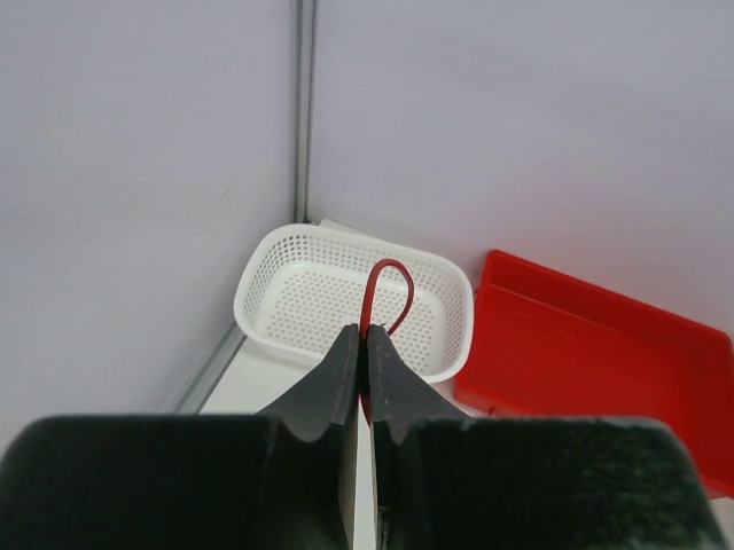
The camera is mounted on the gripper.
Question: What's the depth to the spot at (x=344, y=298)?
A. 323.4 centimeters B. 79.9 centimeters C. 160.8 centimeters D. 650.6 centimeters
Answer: B

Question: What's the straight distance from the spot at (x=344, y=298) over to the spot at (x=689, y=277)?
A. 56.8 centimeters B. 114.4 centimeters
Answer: A

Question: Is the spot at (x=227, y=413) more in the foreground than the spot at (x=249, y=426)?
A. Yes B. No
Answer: B

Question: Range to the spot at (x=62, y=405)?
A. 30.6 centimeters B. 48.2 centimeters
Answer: B

